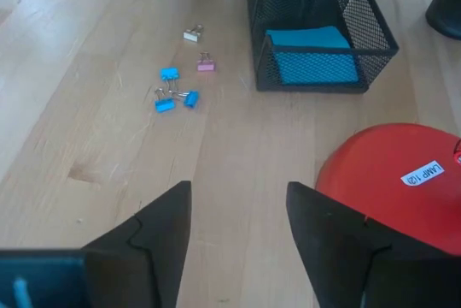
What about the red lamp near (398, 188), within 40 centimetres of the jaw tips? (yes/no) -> yes
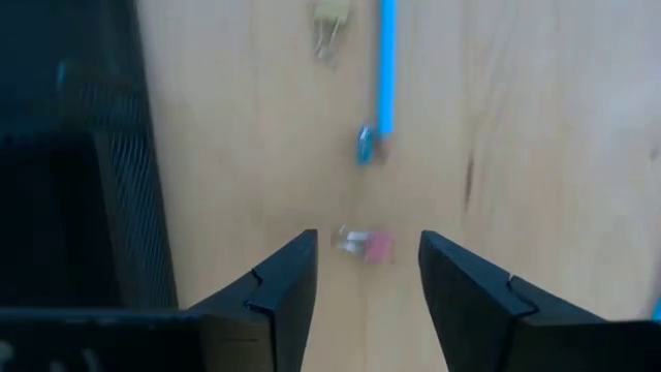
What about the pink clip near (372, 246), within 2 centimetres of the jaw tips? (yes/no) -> no
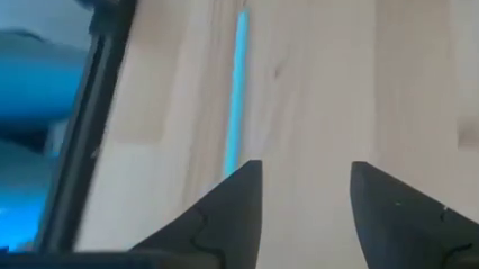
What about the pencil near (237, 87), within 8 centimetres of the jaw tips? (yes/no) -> no
